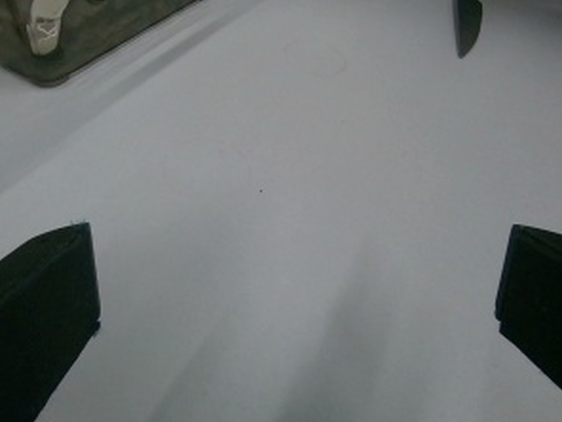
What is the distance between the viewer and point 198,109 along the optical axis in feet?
0.702

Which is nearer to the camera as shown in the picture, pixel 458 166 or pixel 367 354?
pixel 367 354

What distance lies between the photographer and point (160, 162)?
0.186m

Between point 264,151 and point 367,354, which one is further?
point 264,151

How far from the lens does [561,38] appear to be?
341mm

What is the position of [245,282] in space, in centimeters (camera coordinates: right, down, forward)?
(-1.3, 2.7, 15.5)

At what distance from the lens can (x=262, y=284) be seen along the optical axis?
0.511 feet

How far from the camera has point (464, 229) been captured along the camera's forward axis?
0.192 metres

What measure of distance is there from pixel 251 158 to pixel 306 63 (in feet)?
0.314

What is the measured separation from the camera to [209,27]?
0.268 m

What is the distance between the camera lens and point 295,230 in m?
0.174

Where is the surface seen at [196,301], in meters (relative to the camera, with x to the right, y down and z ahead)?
(-0.030, 0.032, 0.147)

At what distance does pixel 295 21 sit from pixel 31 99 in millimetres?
181

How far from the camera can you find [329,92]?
0.797ft

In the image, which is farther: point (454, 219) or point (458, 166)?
point (458, 166)

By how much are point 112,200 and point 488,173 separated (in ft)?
0.609

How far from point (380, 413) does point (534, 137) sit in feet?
0.640

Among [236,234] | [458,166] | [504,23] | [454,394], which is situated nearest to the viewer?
[454,394]

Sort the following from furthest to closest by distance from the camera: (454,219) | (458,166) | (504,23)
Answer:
(504,23)
(458,166)
(454,219)

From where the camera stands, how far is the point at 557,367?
74 millimetres

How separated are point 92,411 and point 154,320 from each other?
33mm

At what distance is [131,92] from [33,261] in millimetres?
165

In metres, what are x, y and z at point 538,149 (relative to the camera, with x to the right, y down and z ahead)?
(0.146, -0.035, 0.240)
